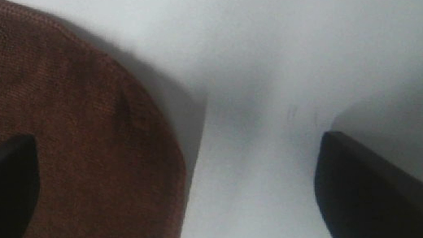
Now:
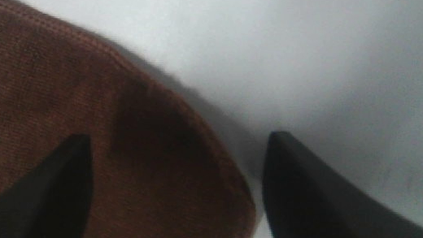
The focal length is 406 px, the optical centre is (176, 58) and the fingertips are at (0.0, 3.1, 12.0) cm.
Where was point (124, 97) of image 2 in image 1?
[76, 65]
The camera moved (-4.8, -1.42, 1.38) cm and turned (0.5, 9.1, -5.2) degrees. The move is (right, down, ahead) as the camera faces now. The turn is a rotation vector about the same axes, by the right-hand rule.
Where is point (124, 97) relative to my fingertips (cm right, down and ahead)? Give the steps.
In image 1: (76, 65)
Lens distortion: small
Without the rotation = (76, 65) rotated by (-0.5, -9.1, 5.2) degrees = (4, 56)
Shift in x = 4 − 124 = -120 px
Pixels from centre = 4 − 176 = -172 px
Depth = (focal length × move right − pixels from centre × move ahead) ÷ shift = (406 × (-4.8) − (-172) × 1.38) ÷ (-120) = (-1948.8 − (-237.36)) ÷ (-120) = -1711.44 ÷ (-120) = 14.3 cm
Right of the camera = (x − centre x) × depth ÷ focal length = (124 − 176) × 14.3 ÷ 406 = -1.8 cm
Down from the camera = (y − centre y) × depth ÷ focal length = (97 − 58) × 14.3 ÷ 406 = 1.4 cm
Offset = (right, down, depth) − fingertips = (-1.8, 1.4, 14.3) − (0.0, 3.1, 12.0) = (-1.8, -1.7, 2.3) cm
Between the fingers? no
